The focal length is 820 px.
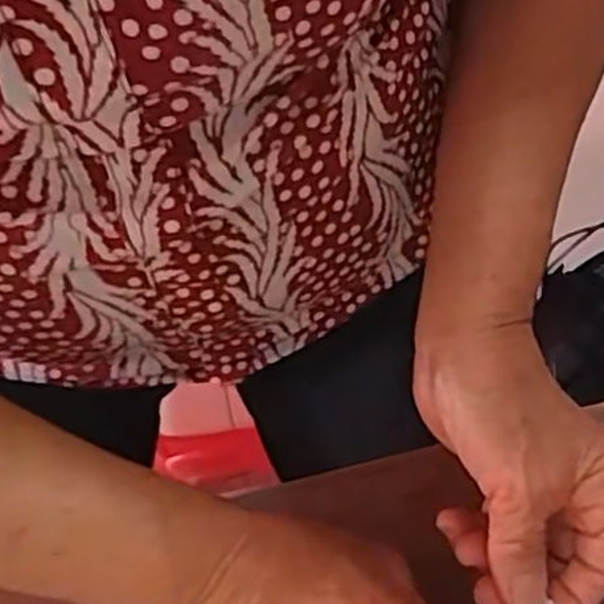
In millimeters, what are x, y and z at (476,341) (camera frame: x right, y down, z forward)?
(66, 15, 299)

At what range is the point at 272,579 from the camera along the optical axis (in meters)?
0.313

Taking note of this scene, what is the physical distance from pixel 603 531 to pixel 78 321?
221mm

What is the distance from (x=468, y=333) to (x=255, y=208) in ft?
0.307

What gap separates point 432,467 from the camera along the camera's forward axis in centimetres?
37.6

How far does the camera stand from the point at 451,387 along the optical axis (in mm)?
301

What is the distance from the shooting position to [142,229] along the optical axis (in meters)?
0.296

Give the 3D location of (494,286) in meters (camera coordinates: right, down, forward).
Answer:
(0.074, -0.006, 0.304)

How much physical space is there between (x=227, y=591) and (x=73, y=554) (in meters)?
0.055

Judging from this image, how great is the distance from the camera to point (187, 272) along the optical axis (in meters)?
0.330

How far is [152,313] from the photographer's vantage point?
35.1cm

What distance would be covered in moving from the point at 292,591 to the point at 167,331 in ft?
0.395

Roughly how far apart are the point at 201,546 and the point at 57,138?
0.152 meters

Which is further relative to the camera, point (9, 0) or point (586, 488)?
point (586, 488)

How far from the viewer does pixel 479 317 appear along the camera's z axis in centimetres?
30.2

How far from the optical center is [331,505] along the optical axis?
0.388m

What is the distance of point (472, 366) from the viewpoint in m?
0.297

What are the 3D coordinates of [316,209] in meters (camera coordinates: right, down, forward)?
(0.008, -0.038, 0.341)

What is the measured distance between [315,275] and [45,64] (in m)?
0.151

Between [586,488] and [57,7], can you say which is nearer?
[57,7]

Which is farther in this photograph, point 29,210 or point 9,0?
point 29,210
